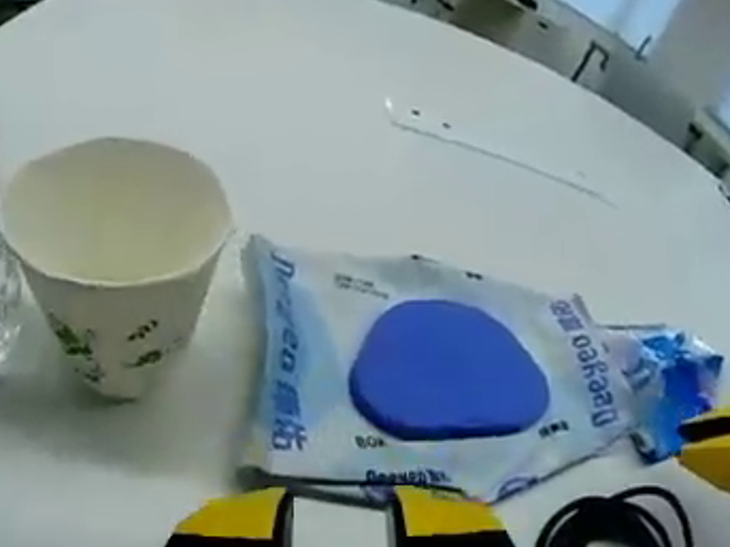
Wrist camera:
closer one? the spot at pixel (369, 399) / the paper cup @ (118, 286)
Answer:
the paper cup @ (118, 286)
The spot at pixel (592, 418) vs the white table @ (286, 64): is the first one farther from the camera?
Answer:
no
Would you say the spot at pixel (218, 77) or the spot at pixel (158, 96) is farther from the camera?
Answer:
the spot at pixel (218, 77)
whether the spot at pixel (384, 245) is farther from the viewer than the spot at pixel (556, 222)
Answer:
no
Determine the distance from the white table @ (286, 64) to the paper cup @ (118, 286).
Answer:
roughly 38.2 cm
